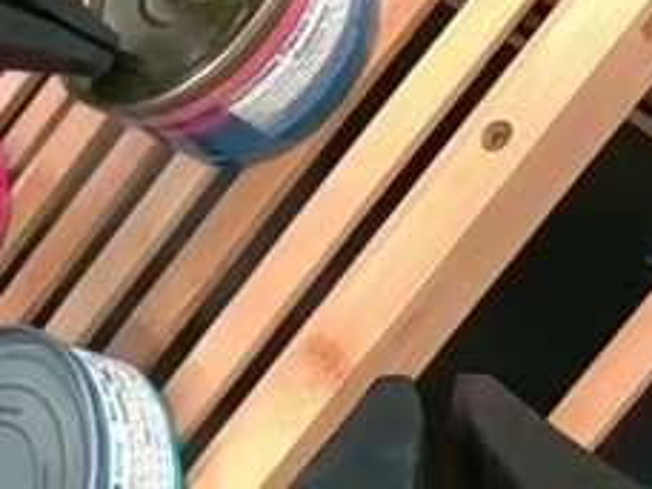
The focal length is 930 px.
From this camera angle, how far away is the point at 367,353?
0.736 feet

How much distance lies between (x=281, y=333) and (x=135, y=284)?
0.059 meters

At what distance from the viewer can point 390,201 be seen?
0.245 meters

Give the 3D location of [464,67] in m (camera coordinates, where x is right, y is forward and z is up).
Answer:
(0.035, 0.237, 0.045)

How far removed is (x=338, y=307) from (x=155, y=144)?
0.312 feet

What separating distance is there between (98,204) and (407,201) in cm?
11.2

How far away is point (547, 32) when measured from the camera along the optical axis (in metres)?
0.227

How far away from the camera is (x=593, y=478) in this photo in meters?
0.076

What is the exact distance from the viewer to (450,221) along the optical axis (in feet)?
0.734

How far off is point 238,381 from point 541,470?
0.178 meters

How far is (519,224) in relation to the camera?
9.07 inches

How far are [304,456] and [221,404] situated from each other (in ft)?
0.105

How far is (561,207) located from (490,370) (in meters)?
0.077

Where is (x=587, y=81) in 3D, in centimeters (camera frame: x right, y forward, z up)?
(6.2, 21.8, 3.8)

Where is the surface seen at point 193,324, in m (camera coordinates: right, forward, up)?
(-0.038, 0.268, -0.023)

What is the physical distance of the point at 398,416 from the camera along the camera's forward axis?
0.091 m

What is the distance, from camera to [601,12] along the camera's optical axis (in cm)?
22.0

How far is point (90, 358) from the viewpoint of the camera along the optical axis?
23.6cm
